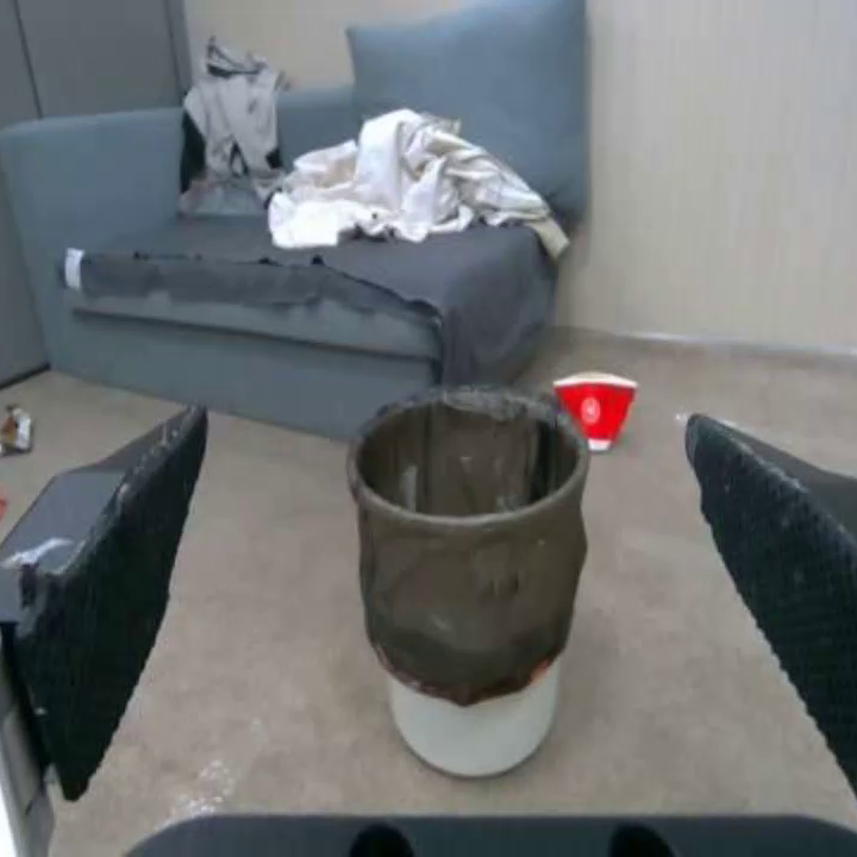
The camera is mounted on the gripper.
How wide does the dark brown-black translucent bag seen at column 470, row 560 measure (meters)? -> 0.220 meters
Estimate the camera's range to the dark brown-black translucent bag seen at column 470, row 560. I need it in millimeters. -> 506 millimeters
